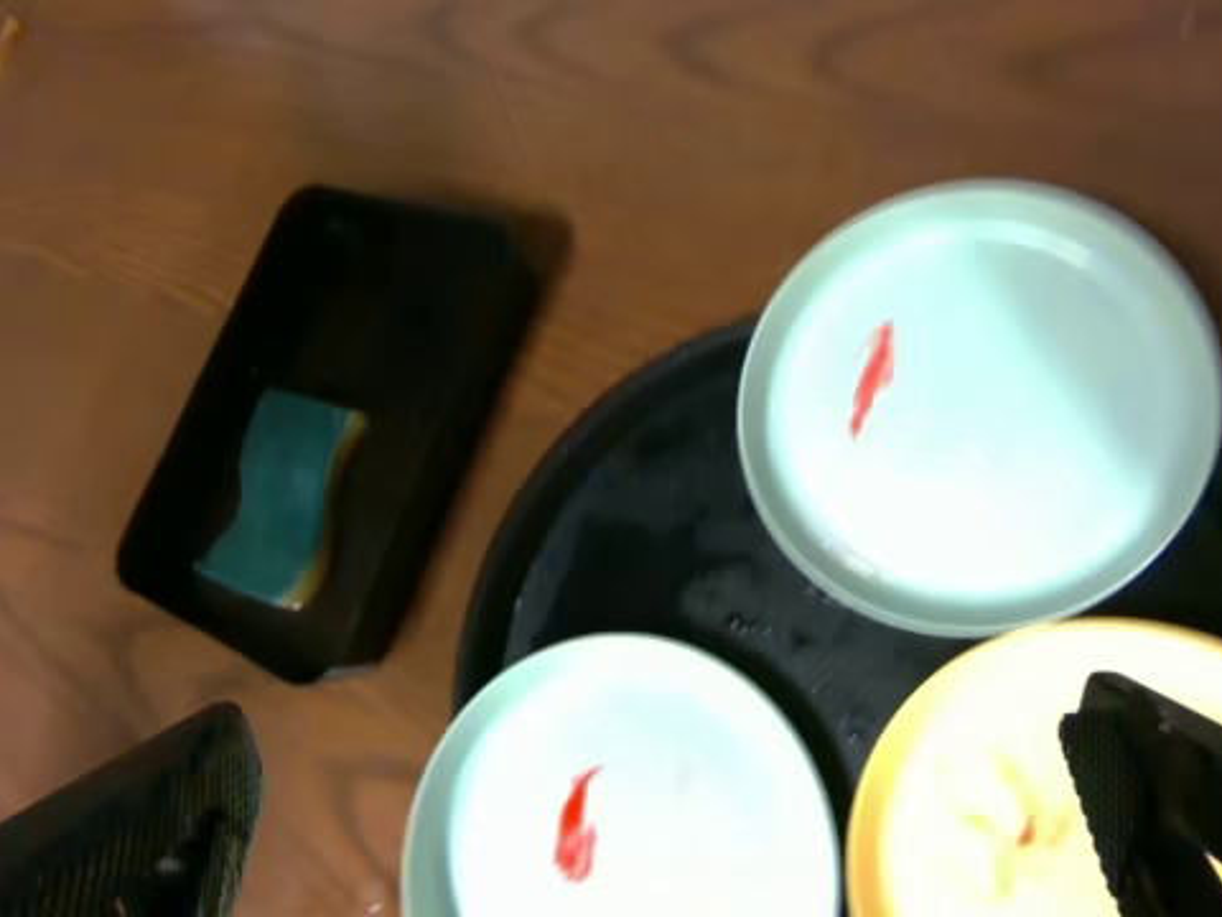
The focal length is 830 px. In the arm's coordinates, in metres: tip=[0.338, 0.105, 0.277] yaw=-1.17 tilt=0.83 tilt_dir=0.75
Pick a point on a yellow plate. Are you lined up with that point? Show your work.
Yellow plate: pixel (1032, 790)
Where the gripper would land if lowered straight down: (871, 753)
Offset right in the picture ≈ 0.057 m
Offset up in the picture ≈ -0.013 m
Picture right, in the arm's axes = (cos(yaw), sin(yaw)) = (cos(-1.17), sin(-1.17)) = (0.390, -0.921)
Picture up, in the arm's axes = (-sin(yaw), cos(yaw)) = (0.921, 0.390)
Move = offset right × picture right + offset up × picture up = 0.057 × (0.390, -0.921) + (-0.013) × (0.921, 0.390) = (0.010, -0.058) m
Goal = tip + move = (0.338, 0.105) + (0.010, -0.058) = (0.348, 0.047) m
Length of the move = √(0.010² + (-0.058)²) = 0.059 m
Lined up (within 0.02 m)? 0.059 ≥ 0.02, so no
